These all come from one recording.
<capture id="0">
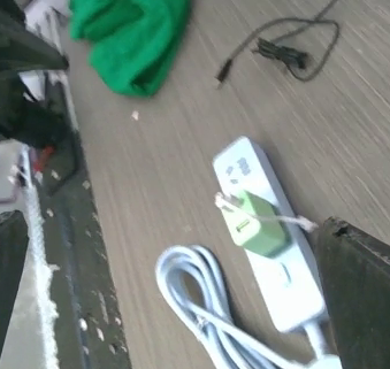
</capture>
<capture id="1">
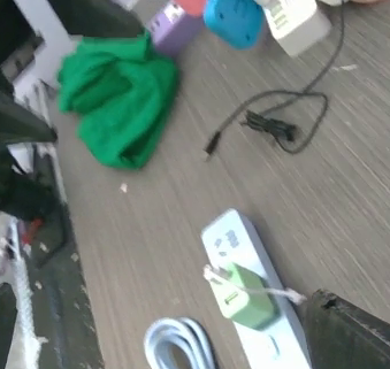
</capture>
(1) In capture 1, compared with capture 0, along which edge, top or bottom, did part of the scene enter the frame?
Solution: top
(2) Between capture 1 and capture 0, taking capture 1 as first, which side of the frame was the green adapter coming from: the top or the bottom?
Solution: the bottom
